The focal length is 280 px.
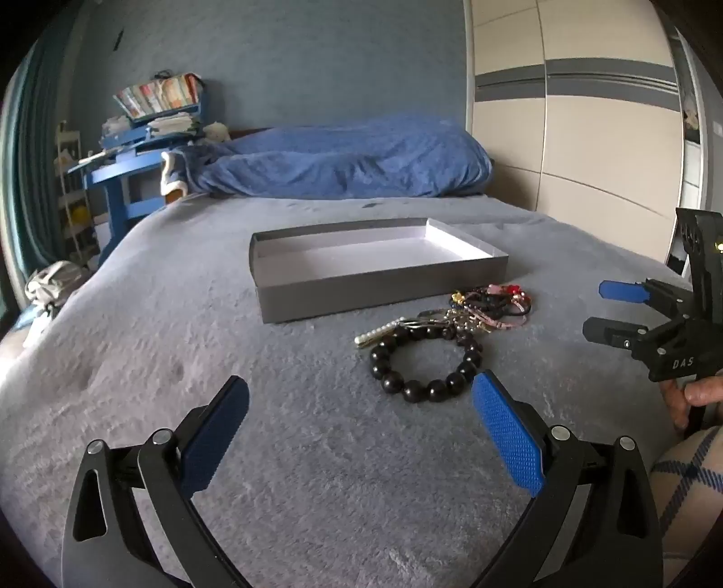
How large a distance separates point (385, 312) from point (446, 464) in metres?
0.156

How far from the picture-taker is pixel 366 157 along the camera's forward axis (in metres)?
1.045

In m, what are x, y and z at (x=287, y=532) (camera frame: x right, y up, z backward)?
(-0.033, -0.103, -0.088)

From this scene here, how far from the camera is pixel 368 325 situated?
0.239 m

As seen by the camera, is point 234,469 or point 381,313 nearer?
point 234,469

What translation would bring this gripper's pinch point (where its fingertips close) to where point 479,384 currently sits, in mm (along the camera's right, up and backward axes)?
(50, -2, 24)

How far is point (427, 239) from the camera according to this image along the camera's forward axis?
1.511 ft

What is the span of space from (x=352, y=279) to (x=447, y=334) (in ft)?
0.302

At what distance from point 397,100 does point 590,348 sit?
2.022 m

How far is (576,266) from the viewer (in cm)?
40.1

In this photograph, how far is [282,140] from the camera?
1105 mm

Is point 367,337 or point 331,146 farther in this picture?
point 331,146

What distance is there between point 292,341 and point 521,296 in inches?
9.51

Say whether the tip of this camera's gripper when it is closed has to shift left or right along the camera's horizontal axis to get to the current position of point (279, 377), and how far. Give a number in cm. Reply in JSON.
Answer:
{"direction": "left", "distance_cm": 5.6}

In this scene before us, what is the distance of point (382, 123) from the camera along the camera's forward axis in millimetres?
1195

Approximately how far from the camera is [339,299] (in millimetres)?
244

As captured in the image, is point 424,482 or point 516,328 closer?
point 424,482

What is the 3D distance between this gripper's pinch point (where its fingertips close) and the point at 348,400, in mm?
44

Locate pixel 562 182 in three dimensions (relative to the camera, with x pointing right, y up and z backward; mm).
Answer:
(1106, 638, -1135)

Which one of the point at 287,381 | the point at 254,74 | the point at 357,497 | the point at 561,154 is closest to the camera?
the point at 357,497

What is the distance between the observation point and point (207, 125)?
126.6cm

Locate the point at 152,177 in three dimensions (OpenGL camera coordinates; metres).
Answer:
(-1.425, 0.829, -1.364)

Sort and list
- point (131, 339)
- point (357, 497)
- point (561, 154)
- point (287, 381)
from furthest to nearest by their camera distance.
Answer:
point (561, 154), point (131, 339), point (287, 381), point (357, 497)

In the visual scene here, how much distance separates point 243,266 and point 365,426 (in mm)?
290

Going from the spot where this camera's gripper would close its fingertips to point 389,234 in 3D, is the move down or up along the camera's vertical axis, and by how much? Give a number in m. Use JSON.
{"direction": "up", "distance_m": 0.139}

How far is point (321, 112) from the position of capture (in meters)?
1.530

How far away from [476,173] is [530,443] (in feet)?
3.845
